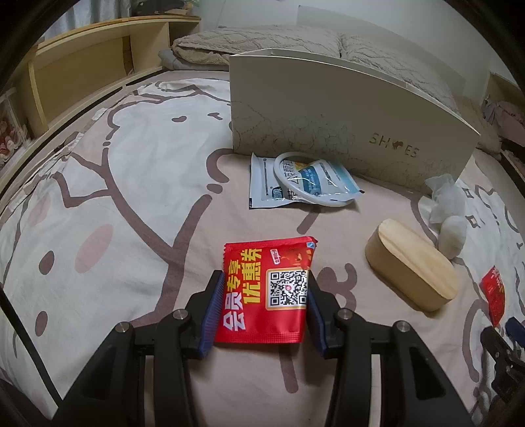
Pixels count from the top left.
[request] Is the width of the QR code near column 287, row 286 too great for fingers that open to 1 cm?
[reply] Yes
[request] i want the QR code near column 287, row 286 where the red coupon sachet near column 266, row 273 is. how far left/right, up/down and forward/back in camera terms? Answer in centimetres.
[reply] Left: 1.0 cm, up: 0.5 cm, forward: 0.7 cm
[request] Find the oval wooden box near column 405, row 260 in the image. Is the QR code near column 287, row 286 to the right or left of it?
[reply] Left
